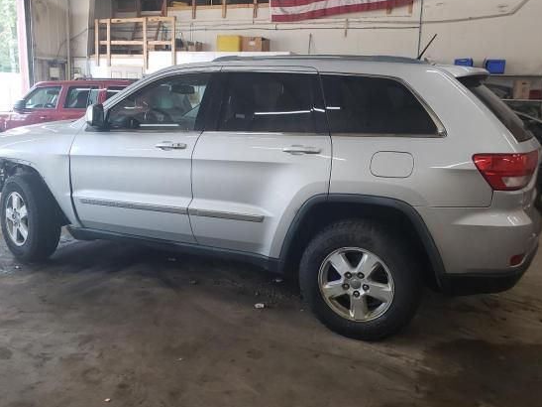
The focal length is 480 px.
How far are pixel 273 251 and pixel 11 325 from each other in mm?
1863

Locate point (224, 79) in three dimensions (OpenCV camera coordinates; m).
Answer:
(-0.34, -0.90, 3.46)

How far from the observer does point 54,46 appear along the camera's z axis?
13809mm

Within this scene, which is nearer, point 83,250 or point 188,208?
point 188,208

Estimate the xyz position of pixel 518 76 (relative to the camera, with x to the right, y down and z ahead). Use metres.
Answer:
(5.51, -2.81, 10.55)

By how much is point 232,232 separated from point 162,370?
104 centimetres

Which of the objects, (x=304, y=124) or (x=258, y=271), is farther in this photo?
(x=258, y=271)

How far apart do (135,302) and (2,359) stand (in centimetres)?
99

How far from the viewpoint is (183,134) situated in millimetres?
3493

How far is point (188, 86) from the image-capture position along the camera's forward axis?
147 inches

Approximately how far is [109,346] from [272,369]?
1045mm

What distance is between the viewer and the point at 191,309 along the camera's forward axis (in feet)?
11.7

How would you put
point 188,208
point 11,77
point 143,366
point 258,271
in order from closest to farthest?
point 143,366, point 188,208, point 258,271, point 11,77

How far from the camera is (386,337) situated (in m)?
3.12

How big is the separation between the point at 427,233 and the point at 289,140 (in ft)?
3.41

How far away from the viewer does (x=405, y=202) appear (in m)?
2.82

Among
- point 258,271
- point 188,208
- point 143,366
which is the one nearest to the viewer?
point 143,366

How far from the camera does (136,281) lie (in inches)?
159

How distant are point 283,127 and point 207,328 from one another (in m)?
1.46

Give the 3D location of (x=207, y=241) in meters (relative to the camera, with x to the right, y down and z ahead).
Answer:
(-0.47, 0.28, 3.55)

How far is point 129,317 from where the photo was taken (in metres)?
3.41

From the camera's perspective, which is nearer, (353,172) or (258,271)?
(353,172)

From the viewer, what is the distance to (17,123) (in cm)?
924
